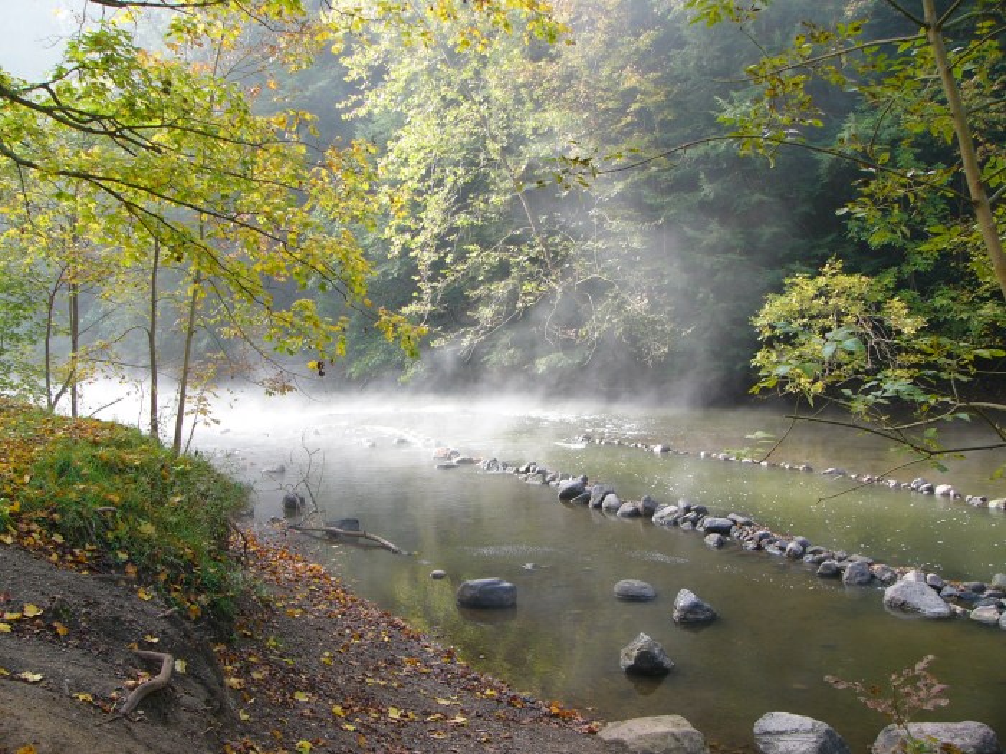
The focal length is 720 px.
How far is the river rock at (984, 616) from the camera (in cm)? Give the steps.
Endpoints: (969, 611), (1000, 616)
Real size ≈ 30.8 cm
Size in the image = √((1000 − 969)² + (616 − 611)²) = 31 px
Depth = focal length × real size ÷ size in the image = 720 × 30.8 ÷ 31 = 715.4 cm
